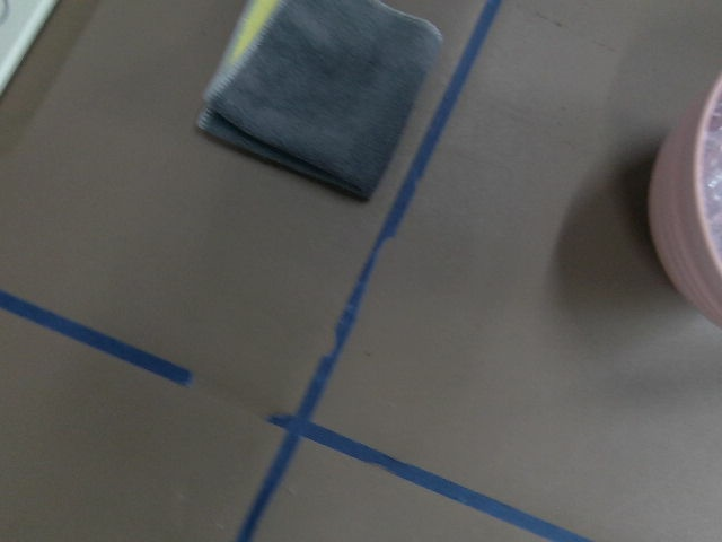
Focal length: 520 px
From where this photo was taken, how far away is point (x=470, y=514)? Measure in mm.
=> 323 mm
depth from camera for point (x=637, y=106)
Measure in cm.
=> 37 cm
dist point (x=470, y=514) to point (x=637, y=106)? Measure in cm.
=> 30 cm
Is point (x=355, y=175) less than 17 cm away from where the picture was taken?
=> no
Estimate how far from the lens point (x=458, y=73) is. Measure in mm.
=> 358 mm
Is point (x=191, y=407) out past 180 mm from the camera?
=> yes
